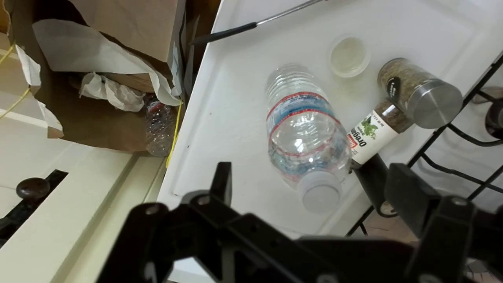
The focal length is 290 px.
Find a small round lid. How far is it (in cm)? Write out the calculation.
Position in the image: (348, 57)
Endpoints: (329, 67), (366, 48)
Size in the image = sqrt((366 - 329)**2 + (67 - 48)**2) = 42 px
True size ~ 4.5 cm
Distance from the camera = focal length * true size / size in the image = 290 * 4.5 / 42 = 31.1 cm
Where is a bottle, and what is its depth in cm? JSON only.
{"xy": [302, 129], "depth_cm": 20.8}
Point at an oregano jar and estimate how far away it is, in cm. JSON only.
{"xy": [371, 135], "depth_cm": 34.1}
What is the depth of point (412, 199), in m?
0.134
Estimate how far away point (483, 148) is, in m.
0.444
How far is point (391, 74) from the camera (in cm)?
31.3
